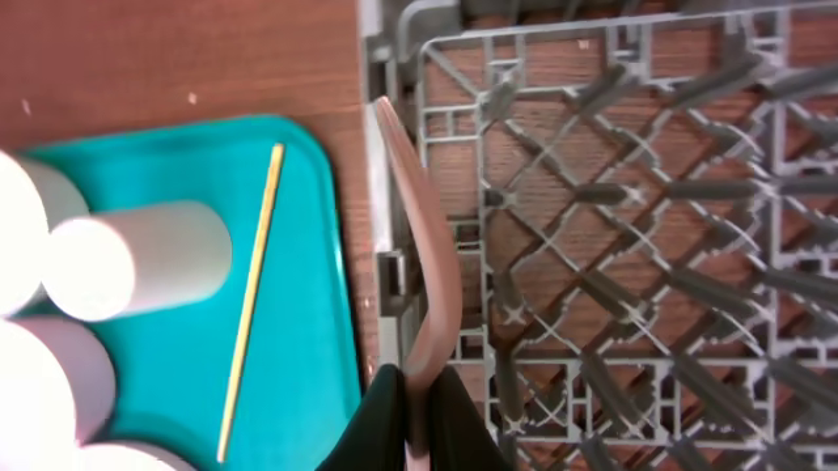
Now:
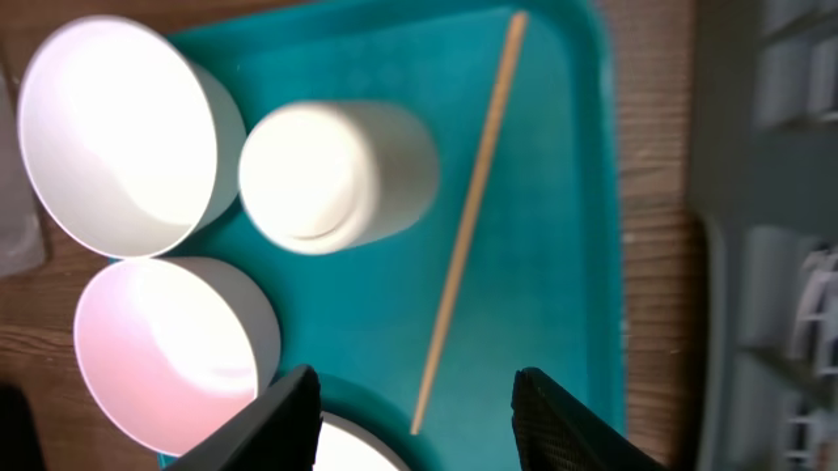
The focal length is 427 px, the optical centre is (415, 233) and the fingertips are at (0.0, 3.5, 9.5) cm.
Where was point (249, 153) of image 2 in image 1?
[49, 251]
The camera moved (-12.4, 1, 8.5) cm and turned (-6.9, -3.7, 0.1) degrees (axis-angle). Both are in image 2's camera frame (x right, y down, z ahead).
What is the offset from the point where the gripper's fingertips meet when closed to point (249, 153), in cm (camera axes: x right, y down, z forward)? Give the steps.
Match in image 1: (49, 251)
Lens distortion: small
With the camera's turn undone = (49, 251) rotated by (6.9, 3.7, -0.1) degrees = (94, 200)
Disparity in x = 94 - 249 = -155 px
Pixels from centre = 94 - 415 = -321 px
Depth = (focal length * move right - pixels from centre * move ahead) / disparity = (427 * (-12.4) - (-321) * 8.5) / (-155) = (-5294.8 - (-2728.5)) / (-155) = -2566.3 / (-155) = 16.6 cm
Right of the camera = (x - centre x) * depth / focal length = (249 - 415) * 16.6 / 427 = -6.5 cm
Down from the camera = (y - centre y) * depth / focal length = (153 - 233) * 16.6 / 427 = -3.1 cm
From the fingertips = (right, down, depth) - fingertips = (-6.5, -3.1, 16.6) - (0.0, 3.5, 9.5) = (-6.5, -6.6, 7.1) cm
Between the fingers? no
